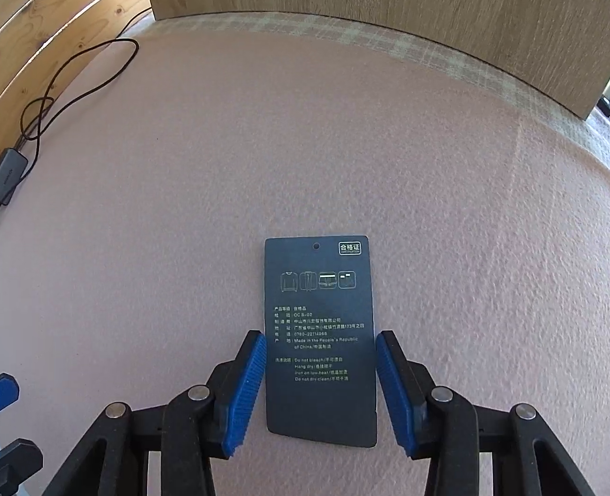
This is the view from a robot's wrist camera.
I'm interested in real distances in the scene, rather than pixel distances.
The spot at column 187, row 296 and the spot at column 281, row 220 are 6.3 cm apart.
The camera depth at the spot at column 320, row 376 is 11.9 cm.
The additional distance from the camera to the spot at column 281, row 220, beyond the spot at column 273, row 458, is 3.7 cm.
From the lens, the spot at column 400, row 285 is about 12.9 cm away.
